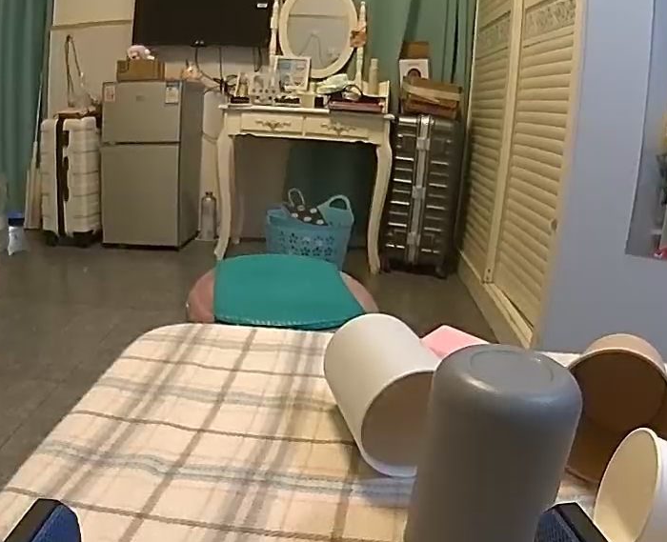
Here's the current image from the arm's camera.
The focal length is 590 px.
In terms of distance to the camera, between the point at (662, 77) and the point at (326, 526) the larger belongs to the point at (662, 77).
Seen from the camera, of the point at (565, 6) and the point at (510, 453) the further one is the point at (565, 6).
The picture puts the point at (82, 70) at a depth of 292.1 cm.
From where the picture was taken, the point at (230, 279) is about 82.3 cm away.
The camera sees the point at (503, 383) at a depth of 23.2 cm.
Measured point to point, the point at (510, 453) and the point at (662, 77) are 149.3 cm apart.
